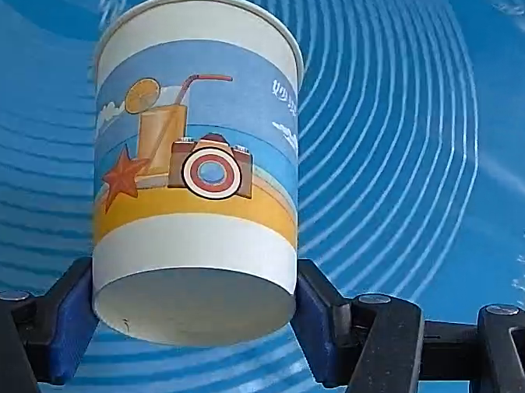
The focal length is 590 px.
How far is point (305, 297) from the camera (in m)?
0.118
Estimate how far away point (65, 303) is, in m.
0.106
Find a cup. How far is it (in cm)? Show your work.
Pixel: (197, 75)
Edges: (96, 167), (296, 170)
Span in the image = sqrt((296 - 96)**2 + (170 - 167)**2) = 200 px
Real span ~ 4.7 cm
Depth = focal length * real span / span in the image = 590 * 4.7 / 200 = 13.9 cm
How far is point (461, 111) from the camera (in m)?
0.369
